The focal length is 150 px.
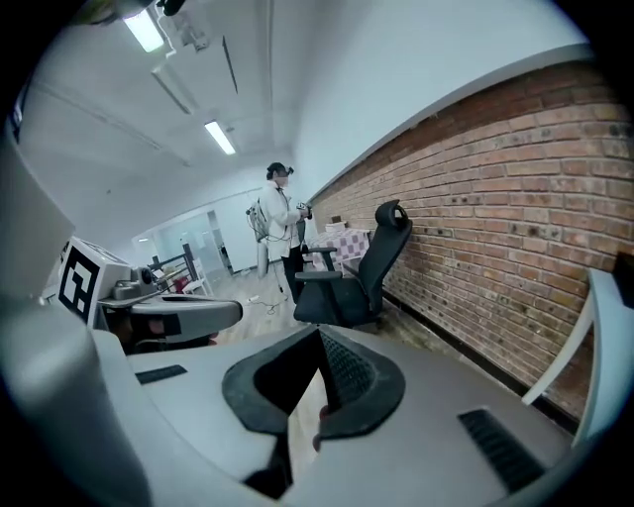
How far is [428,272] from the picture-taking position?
0.905 metres

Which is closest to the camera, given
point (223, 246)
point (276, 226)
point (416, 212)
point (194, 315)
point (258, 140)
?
point (194, 315)

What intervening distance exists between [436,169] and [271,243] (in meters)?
1.452

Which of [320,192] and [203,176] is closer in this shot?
[320,192]

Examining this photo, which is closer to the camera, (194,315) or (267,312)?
(194,315)

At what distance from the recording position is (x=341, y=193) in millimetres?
1947

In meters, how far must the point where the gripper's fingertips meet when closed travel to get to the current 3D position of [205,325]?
0.095

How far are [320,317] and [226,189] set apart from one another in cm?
414.0

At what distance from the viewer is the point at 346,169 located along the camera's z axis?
1.430 m

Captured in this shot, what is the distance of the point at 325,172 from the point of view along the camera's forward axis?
188.9 centimetres

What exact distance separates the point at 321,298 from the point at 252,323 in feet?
3.816

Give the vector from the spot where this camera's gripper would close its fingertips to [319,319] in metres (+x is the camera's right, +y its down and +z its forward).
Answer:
(0.013, 0.350, 0.746)

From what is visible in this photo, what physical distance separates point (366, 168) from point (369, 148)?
0.331 m

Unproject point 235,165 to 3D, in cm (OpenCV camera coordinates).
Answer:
(-223.0, -232.7, 337.7)

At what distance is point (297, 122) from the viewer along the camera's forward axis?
2303 mm

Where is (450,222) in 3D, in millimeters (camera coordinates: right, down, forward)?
(731, -168, 662)

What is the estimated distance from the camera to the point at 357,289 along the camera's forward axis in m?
1.106

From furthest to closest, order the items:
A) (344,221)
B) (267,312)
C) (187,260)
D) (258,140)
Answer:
(187,260), (258,140), (344,221), (267,312)

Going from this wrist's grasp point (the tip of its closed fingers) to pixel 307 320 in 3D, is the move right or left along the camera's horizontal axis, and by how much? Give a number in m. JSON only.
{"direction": "left", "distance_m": 0.060}

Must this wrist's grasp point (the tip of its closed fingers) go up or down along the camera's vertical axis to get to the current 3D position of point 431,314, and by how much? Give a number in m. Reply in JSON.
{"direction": "down", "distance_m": 0.418}

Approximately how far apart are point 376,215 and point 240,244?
3.774 m

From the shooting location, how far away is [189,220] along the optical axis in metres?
3.552

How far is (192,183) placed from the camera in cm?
316.7

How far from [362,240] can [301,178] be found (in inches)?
104.57

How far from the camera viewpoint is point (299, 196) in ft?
12.703

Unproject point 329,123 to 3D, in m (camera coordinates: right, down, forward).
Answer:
(0.117, -1.384, 1.303)

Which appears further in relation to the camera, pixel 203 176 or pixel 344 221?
pixel 203 176
